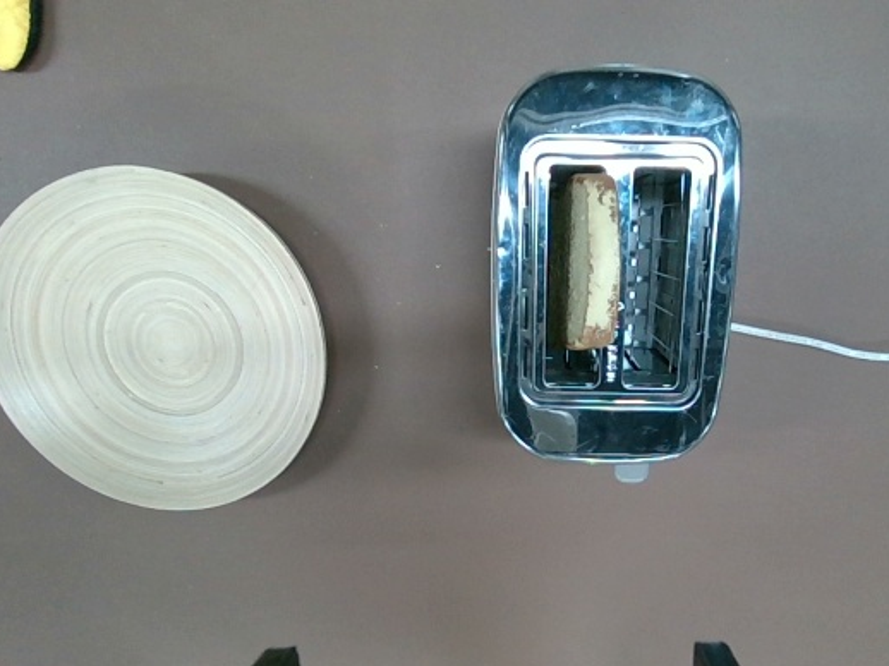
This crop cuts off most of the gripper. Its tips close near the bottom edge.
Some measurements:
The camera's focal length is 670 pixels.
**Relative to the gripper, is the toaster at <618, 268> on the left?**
No

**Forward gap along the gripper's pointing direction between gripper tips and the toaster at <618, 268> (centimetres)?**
22.5 centimetres

